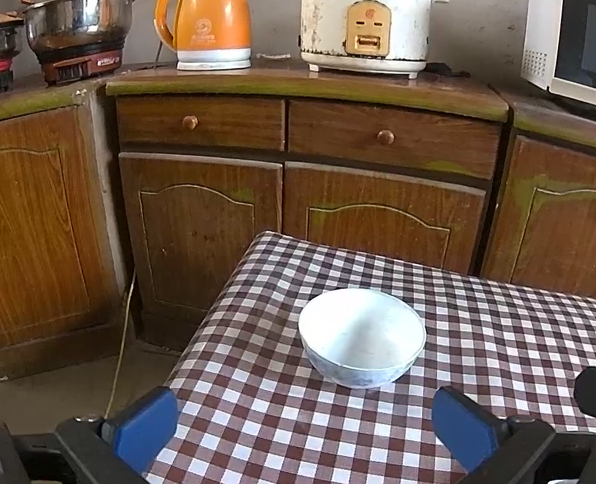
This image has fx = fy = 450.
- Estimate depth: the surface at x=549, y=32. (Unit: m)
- 0.663 meters
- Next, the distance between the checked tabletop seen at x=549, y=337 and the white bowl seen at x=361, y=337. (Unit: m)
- 0.266 meters
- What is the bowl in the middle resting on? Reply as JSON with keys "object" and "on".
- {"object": "bowl", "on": "checked tablecloth"}
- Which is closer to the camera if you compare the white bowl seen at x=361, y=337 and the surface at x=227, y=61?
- the white bowl seen at x=361, y=337
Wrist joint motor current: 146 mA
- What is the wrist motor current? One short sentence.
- The wrist joint motor current is 146 mA.
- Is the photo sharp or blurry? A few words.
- Mostly sharp and clear
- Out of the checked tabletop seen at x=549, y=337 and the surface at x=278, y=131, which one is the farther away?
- the surface at x=278, y=131
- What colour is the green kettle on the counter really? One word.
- Orange
